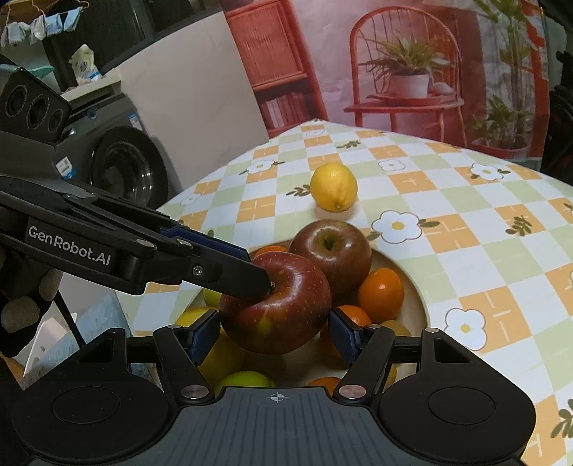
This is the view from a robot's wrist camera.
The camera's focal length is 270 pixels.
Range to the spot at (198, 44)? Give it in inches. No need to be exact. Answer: 35
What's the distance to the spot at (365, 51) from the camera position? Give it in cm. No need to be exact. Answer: 63
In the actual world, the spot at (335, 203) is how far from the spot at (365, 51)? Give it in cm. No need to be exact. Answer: 70
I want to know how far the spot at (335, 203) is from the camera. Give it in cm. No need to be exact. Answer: 29
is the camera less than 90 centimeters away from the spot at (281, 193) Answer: yes
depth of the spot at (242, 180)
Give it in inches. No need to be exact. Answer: 18
